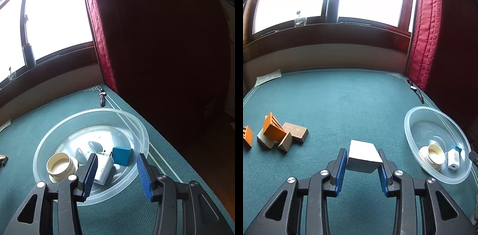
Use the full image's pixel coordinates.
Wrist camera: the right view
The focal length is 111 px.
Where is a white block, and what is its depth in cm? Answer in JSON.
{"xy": [363, 154], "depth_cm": 10.5}
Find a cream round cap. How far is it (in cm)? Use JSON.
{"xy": [434, 153], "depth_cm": 19.5}
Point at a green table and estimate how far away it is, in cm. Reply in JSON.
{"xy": [333, 101], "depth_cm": 29.7}
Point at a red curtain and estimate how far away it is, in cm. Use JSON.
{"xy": [423, 45], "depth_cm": 36.4}
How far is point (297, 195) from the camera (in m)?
0.061
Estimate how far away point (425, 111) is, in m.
0.284
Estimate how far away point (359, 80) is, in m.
0.416
